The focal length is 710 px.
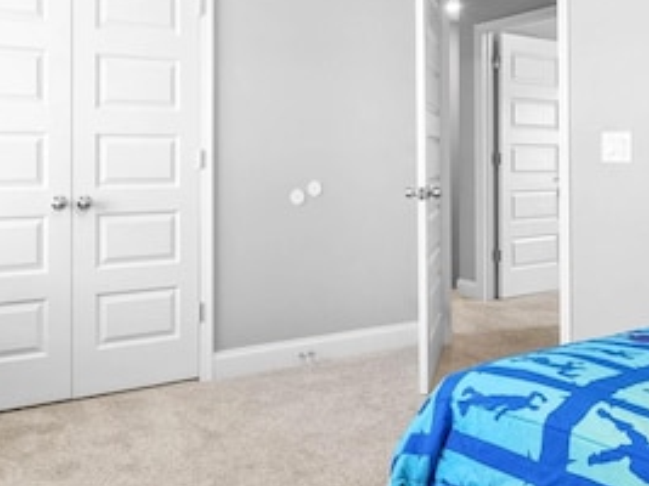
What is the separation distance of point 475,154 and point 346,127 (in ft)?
6.77

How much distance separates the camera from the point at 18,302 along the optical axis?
10.3 feet

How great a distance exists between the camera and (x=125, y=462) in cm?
271

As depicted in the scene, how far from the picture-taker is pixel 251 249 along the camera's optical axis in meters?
3.78

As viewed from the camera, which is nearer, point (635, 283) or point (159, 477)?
point (159, 477)

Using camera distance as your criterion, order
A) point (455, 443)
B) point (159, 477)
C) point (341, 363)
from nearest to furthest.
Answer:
point (455, 443) < point (159, 477) < point (341, 363)

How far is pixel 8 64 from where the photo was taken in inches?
116

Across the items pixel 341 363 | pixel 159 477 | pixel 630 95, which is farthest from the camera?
pixel 341 363

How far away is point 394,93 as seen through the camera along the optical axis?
13.7 feet

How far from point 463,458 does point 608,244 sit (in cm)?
176

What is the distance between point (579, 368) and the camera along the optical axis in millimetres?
1900

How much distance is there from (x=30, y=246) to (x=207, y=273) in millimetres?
890

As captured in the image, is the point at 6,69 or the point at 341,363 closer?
the point at 6,69

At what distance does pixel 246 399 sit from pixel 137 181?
1.15 metres

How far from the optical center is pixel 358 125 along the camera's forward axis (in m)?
4.07

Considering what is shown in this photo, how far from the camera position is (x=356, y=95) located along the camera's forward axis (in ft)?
13.2

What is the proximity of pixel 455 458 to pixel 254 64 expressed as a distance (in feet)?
8.02

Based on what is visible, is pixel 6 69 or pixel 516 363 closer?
pixel 516 363

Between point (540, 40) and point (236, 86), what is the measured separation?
3.41 meters

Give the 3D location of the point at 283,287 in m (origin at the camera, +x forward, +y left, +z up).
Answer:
(3.90, 0.24, -0.23)

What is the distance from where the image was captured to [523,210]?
595 cm

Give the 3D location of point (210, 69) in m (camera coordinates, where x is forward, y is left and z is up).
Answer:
(3.49, 0.59, 0.89)

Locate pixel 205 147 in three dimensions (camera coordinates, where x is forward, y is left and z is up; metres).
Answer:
(3.54, 0.61, 0.50)
